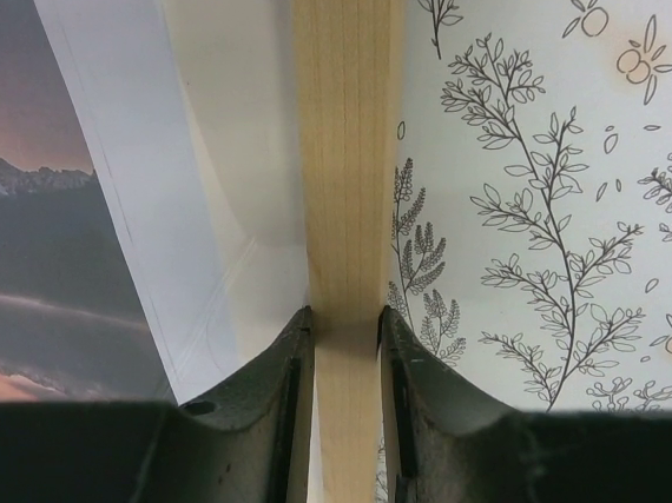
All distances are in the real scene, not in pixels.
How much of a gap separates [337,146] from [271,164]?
1.45 inches

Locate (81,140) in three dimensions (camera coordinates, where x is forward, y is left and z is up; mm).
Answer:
(154, 83, 36)

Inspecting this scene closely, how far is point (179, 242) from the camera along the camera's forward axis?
16.7 cm

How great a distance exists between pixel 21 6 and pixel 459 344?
0.174m

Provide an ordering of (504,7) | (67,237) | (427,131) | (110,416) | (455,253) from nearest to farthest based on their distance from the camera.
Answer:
(110,416)
(504,7)
(427,131)
(455,253)
(67,237)

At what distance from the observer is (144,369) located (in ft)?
0.704

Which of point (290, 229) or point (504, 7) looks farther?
point (290, 229)

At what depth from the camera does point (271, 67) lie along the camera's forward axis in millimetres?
125

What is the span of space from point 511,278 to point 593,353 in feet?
0.143

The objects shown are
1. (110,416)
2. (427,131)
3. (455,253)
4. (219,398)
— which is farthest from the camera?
(455,253)

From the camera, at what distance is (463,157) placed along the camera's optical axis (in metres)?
0.130

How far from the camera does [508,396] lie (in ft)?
0.587

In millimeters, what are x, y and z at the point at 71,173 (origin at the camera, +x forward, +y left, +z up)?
(163, 91, 27)

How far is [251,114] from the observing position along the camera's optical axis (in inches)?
5.27

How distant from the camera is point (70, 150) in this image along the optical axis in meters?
0.157

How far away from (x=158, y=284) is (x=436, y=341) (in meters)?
0.109

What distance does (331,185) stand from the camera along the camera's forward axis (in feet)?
0.381

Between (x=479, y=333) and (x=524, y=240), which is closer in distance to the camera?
(x=524, y=240)

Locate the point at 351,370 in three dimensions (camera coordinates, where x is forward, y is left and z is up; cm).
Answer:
(15.2, -0.5, -3.9)

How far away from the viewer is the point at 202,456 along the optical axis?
47mm

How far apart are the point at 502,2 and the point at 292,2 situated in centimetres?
5.0

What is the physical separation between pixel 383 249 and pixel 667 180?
7.8cm
